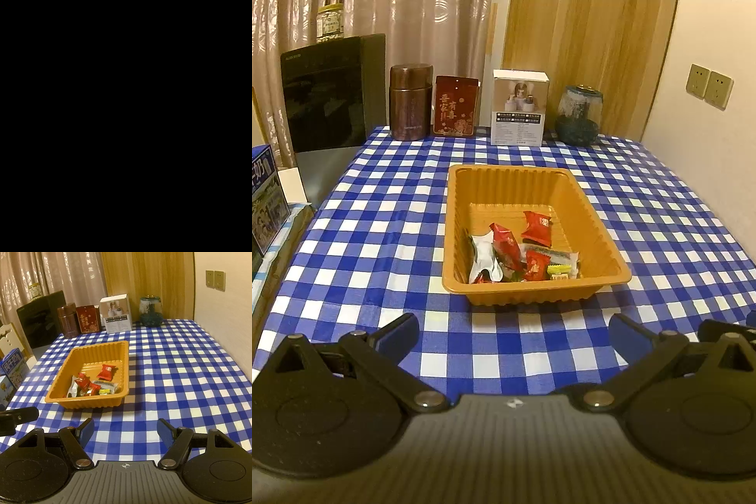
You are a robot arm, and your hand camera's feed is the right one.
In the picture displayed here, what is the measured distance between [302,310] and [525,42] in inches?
30.90

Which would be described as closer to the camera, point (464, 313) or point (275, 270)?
point (464, 313)

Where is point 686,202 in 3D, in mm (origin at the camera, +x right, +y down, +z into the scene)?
(449, -120, 603)

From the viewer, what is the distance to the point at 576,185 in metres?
0.464

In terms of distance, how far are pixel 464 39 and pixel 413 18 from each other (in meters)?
0.316

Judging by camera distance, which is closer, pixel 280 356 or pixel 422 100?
pixel 280 356

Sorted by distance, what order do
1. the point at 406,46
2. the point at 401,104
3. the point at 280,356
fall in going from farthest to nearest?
the point at 406,46 > the point at 401,104 > the point at 280,356

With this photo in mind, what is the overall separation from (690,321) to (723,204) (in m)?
0.396

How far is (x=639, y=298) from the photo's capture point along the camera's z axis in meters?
0.372

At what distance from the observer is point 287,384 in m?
0.054

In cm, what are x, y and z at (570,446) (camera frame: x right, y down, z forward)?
(1.2, 3.8, 4.6)

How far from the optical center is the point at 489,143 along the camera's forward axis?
71.0 centimetres

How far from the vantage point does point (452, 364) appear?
28.3 cm

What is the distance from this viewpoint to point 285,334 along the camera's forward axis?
0.866ft

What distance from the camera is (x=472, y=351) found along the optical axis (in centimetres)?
29.8

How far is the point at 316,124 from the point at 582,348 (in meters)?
1.005

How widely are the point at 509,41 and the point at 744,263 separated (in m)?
0.789

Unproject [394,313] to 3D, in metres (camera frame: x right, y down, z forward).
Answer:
(-0.130, 0.073, 0.318)

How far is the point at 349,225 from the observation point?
1.374 feet

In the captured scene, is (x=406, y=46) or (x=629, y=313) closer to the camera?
(x=629, y=313)

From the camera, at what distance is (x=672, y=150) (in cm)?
72.4

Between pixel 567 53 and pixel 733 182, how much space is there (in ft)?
1.837

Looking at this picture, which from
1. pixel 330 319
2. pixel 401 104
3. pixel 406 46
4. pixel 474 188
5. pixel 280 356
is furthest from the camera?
pixel 406 46
